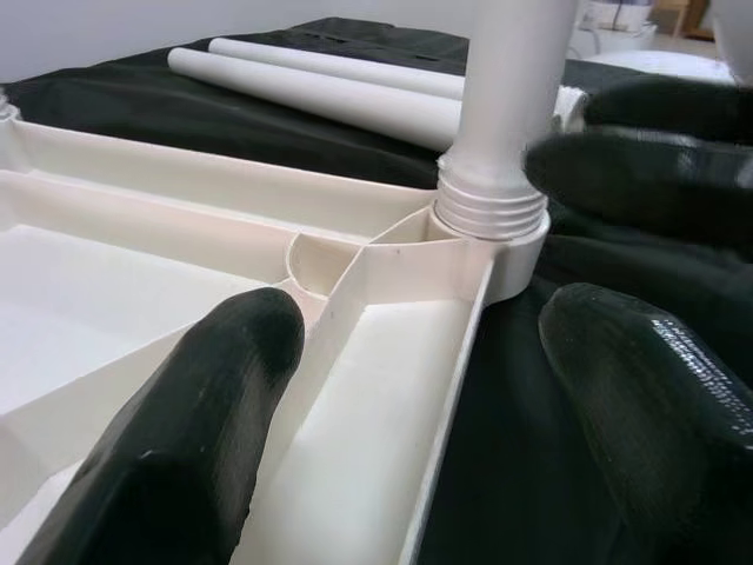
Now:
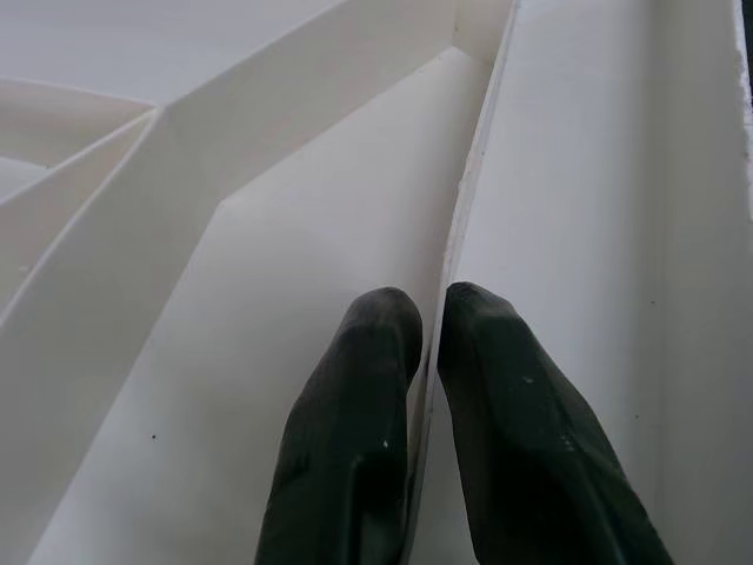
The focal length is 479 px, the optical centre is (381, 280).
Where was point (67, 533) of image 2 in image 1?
out of view
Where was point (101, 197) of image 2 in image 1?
out of view
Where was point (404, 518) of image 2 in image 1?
on the gripper
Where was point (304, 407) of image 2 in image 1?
on the gripper
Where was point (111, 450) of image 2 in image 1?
out of view
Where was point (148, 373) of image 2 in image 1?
out of view
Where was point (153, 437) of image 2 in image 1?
out of view
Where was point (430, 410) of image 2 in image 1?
out of view
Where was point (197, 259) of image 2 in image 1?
out of view
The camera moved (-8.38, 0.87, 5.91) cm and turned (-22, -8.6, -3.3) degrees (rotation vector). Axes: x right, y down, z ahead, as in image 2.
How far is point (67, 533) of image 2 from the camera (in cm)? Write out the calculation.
In image 1: out of view, so can't triangulate
Estimated depth ≈ 10.3 cm
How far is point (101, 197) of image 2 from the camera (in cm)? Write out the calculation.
In image 1: out of view, so can't triangulate
Estimated depth ≈ 11.3 cm
